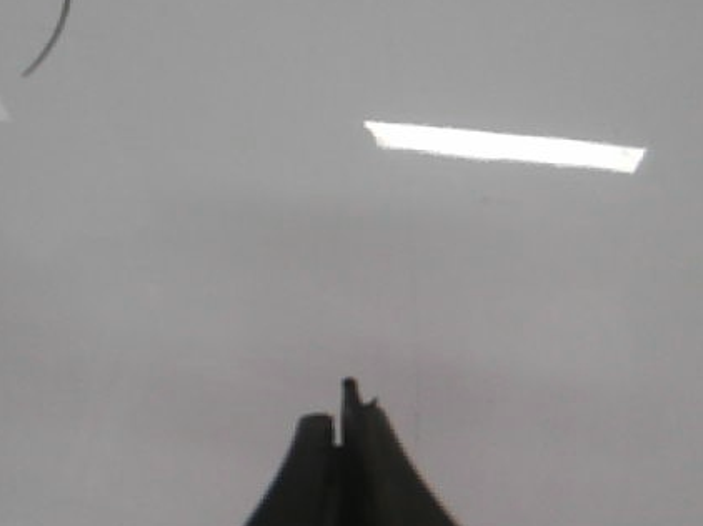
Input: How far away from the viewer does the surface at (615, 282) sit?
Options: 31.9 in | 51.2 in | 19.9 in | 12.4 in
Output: 12.4 in
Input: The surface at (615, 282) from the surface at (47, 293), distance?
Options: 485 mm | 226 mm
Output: 226 mm
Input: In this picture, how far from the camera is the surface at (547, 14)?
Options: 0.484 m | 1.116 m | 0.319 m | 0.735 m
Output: 0.319 m
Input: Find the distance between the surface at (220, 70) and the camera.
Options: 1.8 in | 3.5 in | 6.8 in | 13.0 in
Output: 13.0 in
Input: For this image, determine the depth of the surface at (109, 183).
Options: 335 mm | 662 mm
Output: 335 mm
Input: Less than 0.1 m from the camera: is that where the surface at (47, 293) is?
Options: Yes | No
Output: No
